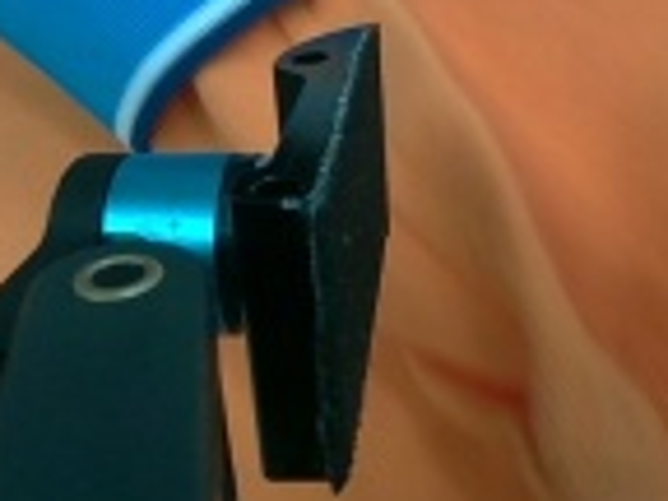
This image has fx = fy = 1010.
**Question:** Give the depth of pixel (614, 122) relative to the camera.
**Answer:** Relative to the camera, pixel (614, 122) sits at a depth of 16.3 centimetres.

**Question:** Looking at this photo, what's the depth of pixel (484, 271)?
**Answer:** Measured from the camera, pixel (484, 271) is 15.0 centimetres away.

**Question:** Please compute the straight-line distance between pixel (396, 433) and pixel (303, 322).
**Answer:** The vector from pixel (396, 433) to pixel (303, 322) has a length of 6.4 centimetres.

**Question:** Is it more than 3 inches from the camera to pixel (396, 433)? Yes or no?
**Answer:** Yes

